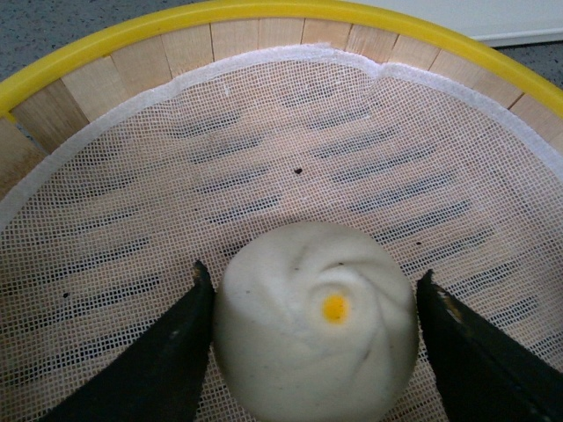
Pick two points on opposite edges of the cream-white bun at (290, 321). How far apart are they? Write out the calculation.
Actual size ≈ 5.1 cm
Edges: (214, 321), (417, 321)
Apparent size = 417 - 214 = 203 px
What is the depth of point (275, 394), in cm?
7.5
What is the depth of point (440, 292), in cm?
8.8
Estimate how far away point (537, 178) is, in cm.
12.8
